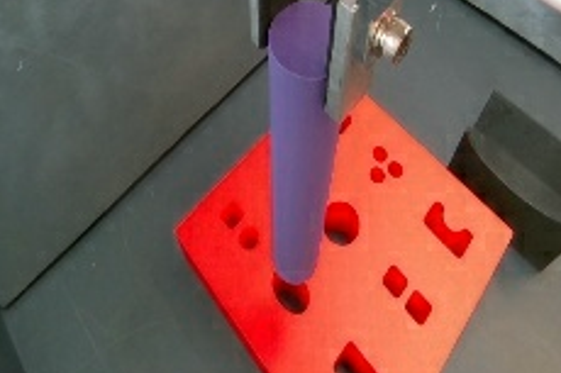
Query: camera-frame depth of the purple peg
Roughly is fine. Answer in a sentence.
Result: The camera is separated from the purple peg by 170 millimetres.
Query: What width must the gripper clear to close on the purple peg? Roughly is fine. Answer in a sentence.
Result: Measured across, the purple peg comes to 29 millimetres.
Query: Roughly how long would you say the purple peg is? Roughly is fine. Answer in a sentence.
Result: The longest visible dimension of the purple peg is 160 millimetres.
